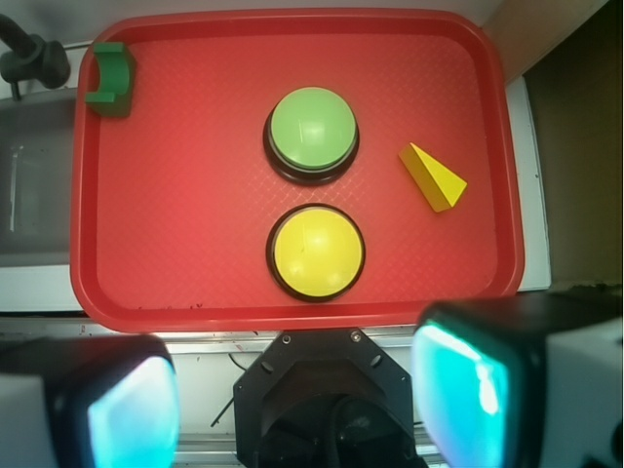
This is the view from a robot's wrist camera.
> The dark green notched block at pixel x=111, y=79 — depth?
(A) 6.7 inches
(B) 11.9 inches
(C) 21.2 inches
(B)
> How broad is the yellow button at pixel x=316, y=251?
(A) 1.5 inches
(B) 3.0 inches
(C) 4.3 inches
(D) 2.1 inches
(B)
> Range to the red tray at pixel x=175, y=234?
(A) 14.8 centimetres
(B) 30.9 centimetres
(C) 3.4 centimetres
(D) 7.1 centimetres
(B)
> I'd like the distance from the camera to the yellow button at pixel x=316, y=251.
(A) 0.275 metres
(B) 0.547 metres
(A)
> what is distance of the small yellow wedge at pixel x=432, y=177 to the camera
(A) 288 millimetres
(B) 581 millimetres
(A)
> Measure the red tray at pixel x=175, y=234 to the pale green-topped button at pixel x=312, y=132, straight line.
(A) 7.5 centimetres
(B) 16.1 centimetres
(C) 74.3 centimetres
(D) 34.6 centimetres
(B)
